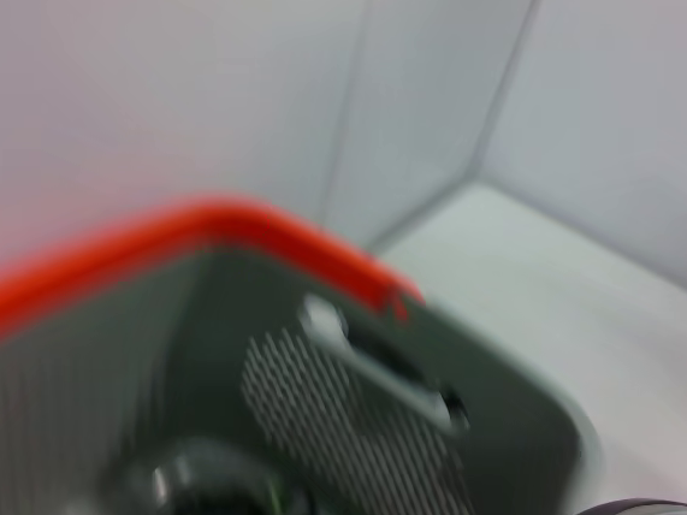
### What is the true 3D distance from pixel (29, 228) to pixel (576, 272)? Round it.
About 62 cm apart.

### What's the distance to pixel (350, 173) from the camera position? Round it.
Looks like 66 cm.

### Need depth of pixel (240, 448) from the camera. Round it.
I'd estimate 52 cm.

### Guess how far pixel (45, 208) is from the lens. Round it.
37 cm or so.

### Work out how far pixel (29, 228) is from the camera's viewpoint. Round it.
It's about 37 cm away.

